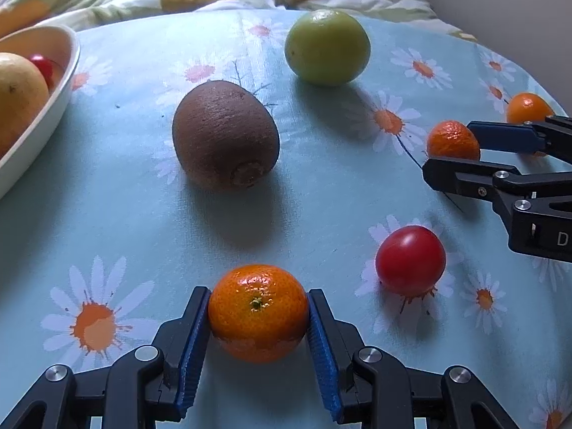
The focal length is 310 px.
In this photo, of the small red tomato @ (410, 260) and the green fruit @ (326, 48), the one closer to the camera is the small red tomato.
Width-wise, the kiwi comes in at 48 millimeters.
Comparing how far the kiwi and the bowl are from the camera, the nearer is the kiwi.
